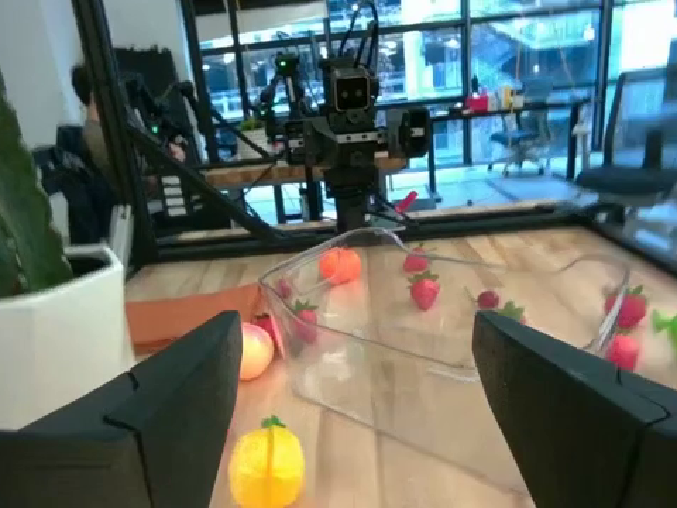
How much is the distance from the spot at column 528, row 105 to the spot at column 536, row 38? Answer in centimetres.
Estimated: 58.1 centimetres.
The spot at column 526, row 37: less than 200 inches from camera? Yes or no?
Yes.
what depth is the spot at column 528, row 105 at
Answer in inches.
It's about 136.0 inches away.
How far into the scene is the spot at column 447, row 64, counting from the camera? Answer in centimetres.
370.7 centimetres or so.
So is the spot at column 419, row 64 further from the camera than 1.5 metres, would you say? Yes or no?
Yes.
